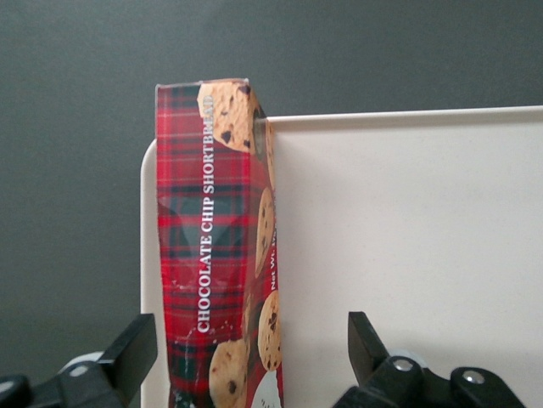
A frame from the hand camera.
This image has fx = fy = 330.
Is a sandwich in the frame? No
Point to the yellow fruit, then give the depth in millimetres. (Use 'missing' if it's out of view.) missing
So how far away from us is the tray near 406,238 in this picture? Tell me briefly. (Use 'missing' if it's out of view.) Measured from the camera, the tray near 406,238 is 206 millimeters away.
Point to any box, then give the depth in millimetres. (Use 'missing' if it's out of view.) 215,247, 127 millimeters
